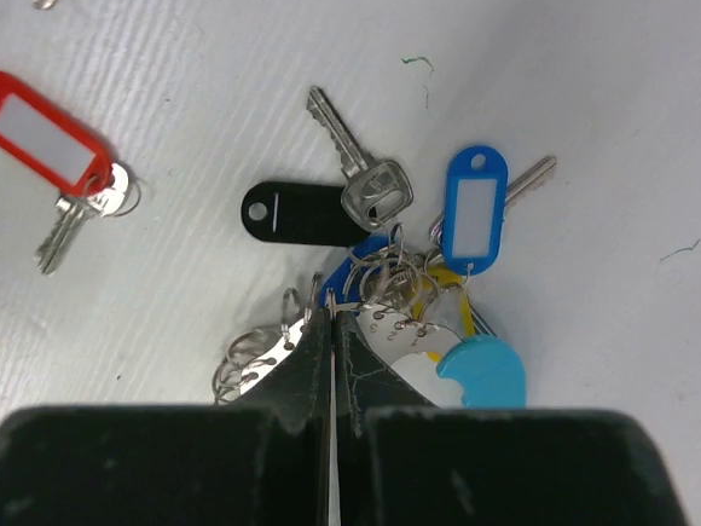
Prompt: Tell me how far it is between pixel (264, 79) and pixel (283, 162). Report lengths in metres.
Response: A string stretched from pixel (264, 79) to pixel (283, 162) would measure 0.028 metres.

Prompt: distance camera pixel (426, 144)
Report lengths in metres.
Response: The depth of pixel (426, 144) is 0.166 metres.

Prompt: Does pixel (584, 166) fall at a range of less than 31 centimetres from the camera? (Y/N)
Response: Y

